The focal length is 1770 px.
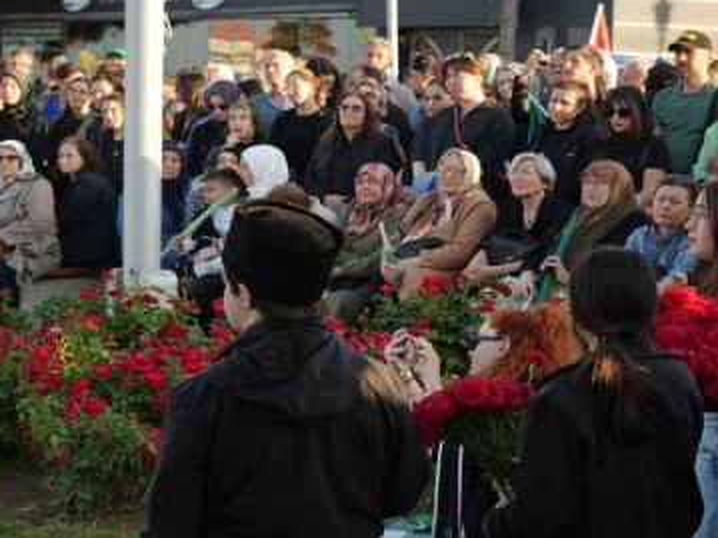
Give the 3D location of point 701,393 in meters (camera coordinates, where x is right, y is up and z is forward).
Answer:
(0.95, -0.34, 4.92)

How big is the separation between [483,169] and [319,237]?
24.9 feet

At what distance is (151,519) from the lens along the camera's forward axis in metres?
4.04

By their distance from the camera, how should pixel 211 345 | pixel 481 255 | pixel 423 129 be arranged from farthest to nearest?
pixel 423 129 → pixel 481 255 → pixel 211 345

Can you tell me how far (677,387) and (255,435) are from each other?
1.20 meters

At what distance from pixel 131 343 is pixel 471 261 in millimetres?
2347

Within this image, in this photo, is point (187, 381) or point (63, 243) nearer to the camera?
point (187, 381)

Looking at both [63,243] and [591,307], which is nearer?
[591,307]

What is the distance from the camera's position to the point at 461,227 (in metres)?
10.4

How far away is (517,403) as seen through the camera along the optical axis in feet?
16.5

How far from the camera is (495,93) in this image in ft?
44.4

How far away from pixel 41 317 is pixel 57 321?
26 cm

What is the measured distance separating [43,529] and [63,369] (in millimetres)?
981

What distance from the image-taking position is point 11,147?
1256 centimetres

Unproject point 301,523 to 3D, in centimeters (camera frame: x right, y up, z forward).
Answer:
(-13, -58, 407)

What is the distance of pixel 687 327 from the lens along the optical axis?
4.92 metres

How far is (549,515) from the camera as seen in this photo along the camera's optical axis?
4.41 m

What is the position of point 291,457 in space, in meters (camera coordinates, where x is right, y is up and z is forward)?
(-0.16, -0.43, 4.07)

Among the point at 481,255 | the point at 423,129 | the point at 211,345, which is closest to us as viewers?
the point at 211,345

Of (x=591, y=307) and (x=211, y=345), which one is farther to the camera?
(x=211, y=345)

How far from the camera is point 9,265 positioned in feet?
40.5

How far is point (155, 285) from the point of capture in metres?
9.23

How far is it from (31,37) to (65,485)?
47620 mm
